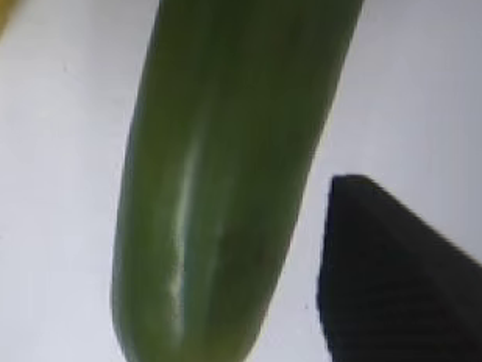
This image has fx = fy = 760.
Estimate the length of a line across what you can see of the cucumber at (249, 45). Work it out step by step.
True span: about 4.4 cm
Endpoints: (157, 16), (339, 73)
Apparent span = sqrt((339 - 157)^2 + (73 - 16)^2) = 191 px
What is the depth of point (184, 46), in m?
0.164
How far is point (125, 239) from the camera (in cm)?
17.9
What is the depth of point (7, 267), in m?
0.222
